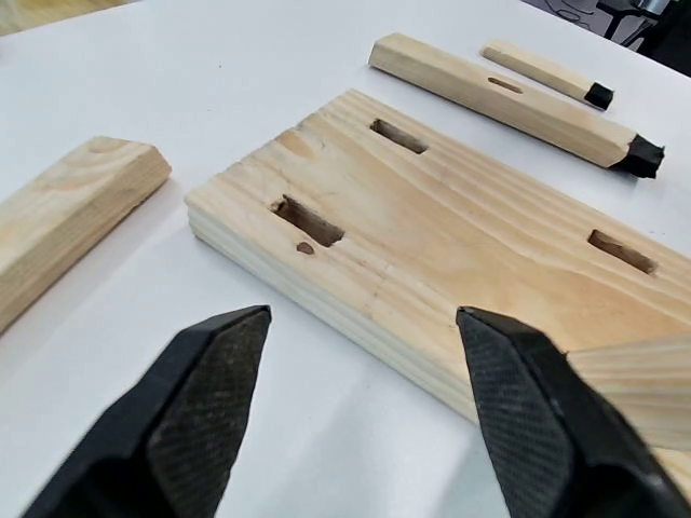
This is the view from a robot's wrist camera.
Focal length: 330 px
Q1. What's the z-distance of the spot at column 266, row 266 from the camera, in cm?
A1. 14.7

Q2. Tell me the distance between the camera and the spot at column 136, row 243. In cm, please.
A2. 16.1

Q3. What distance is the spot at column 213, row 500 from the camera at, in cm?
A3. 6.6

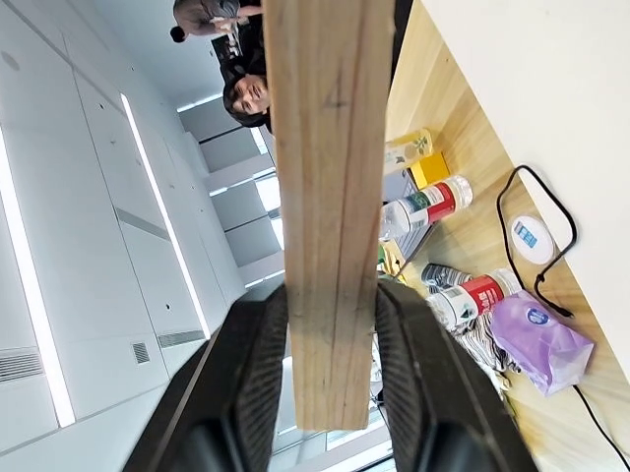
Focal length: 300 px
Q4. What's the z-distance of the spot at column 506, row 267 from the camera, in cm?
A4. 52.4

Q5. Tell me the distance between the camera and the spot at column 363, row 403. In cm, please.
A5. 11.4

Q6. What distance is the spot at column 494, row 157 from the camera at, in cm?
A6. 44.9

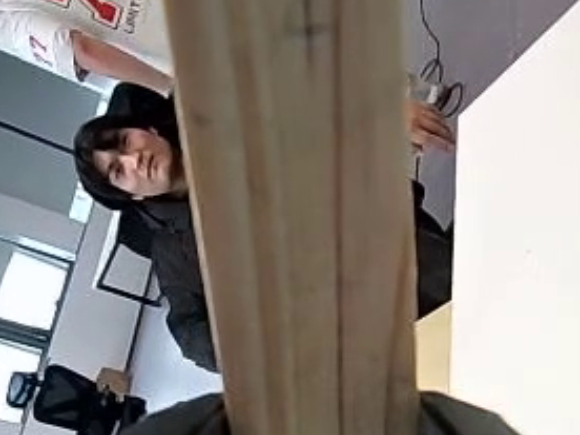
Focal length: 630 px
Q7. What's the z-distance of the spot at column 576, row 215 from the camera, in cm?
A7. 48.1

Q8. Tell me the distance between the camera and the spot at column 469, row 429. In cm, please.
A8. 7.7

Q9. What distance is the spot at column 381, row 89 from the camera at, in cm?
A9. 7.8

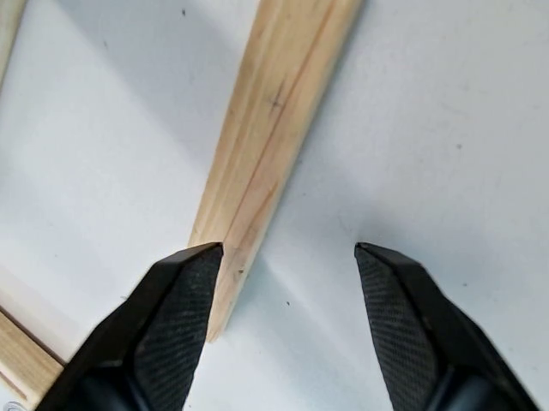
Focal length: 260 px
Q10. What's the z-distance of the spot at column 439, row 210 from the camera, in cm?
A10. 8.7

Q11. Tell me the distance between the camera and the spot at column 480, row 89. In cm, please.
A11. 7.5

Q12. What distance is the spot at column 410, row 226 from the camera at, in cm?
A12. 9.1

